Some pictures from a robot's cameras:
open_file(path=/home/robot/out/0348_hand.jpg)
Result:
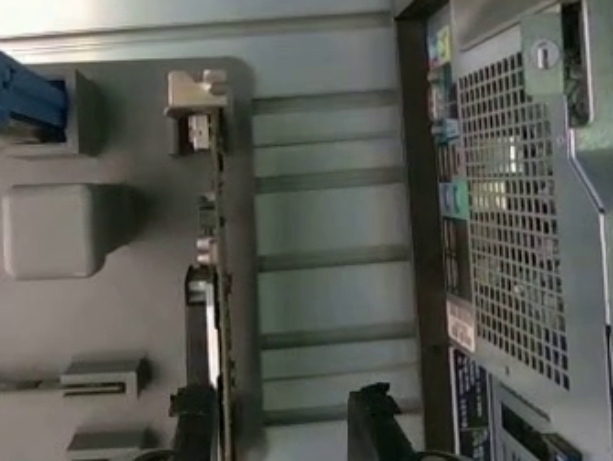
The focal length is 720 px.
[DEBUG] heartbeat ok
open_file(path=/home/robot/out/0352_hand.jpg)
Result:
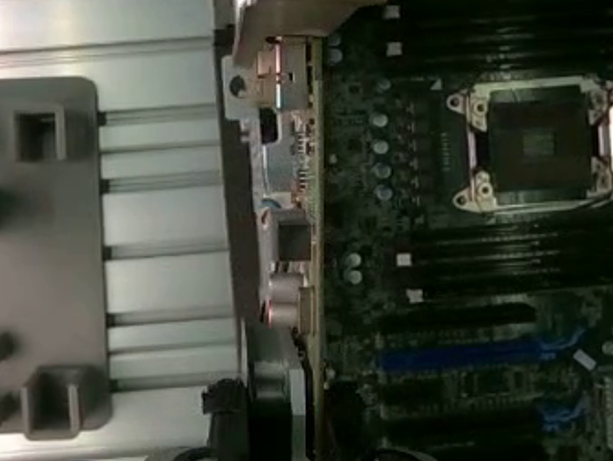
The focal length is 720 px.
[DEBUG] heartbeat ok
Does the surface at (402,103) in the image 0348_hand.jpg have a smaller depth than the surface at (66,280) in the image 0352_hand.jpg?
Yes.
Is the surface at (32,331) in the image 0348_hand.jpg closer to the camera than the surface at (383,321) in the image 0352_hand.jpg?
Yes.
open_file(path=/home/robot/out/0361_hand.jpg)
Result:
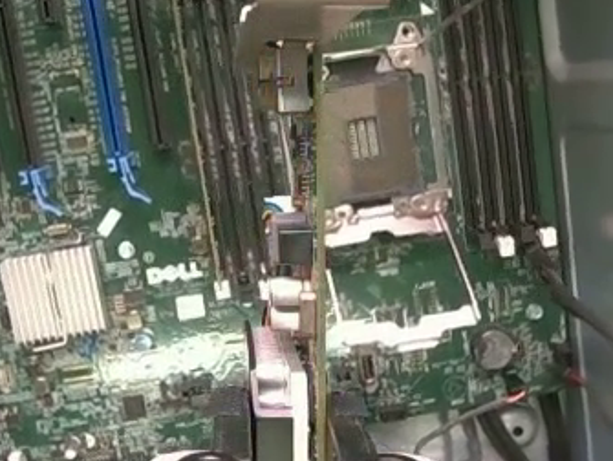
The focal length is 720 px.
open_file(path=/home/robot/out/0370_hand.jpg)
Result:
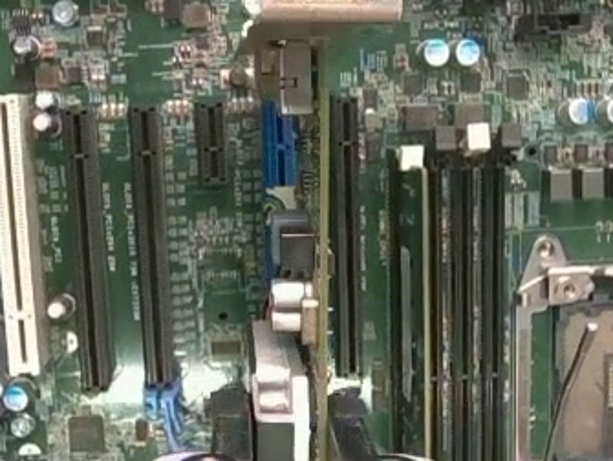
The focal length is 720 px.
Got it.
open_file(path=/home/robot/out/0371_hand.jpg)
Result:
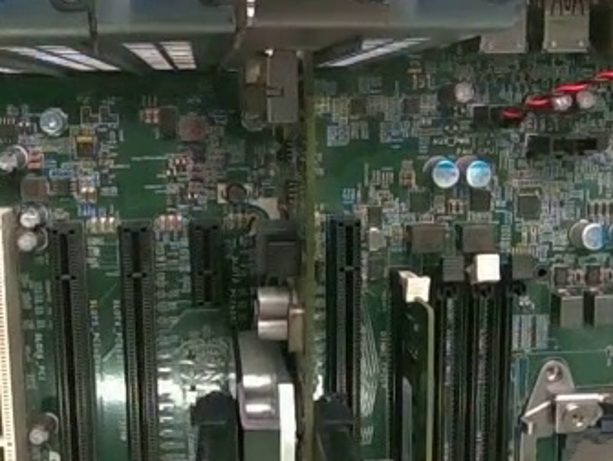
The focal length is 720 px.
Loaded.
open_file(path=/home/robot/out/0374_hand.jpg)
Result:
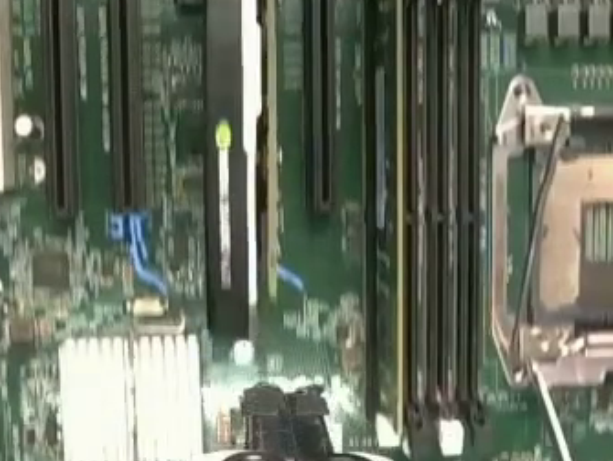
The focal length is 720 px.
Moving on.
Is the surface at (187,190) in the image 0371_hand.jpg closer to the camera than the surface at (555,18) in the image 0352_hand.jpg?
Yes.
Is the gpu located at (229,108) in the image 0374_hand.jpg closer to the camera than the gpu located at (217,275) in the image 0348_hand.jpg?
Yes.
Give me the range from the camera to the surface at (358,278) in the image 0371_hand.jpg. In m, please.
0.215 metres.
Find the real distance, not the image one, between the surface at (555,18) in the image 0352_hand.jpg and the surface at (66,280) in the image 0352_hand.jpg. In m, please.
0.319 metres.
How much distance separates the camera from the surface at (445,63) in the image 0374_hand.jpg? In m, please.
0.232 metres.
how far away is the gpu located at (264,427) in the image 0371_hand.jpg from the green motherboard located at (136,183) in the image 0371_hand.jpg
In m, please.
0.095 metres.
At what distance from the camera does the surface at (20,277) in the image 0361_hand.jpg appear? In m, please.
0.331 metres.
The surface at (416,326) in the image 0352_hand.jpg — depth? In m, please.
0.422 metres.
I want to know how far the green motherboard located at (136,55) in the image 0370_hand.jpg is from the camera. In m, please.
0.218 metres.
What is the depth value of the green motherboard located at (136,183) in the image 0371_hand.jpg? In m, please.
0.209 metres.
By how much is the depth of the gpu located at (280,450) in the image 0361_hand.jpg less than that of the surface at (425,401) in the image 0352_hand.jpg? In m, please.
0.296 metres.
